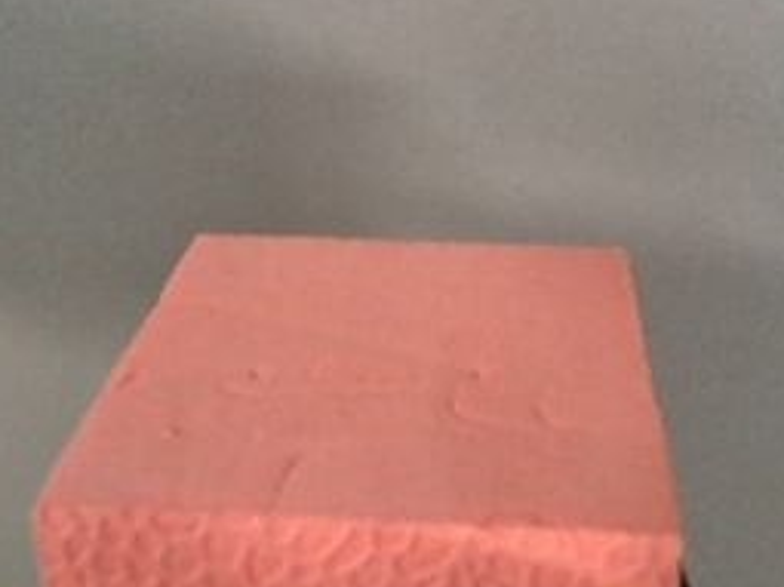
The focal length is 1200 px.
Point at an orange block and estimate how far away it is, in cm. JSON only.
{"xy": [364, 520], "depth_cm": 10.7}
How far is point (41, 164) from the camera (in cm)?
24.9
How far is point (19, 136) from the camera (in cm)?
24.8
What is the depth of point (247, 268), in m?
0.157
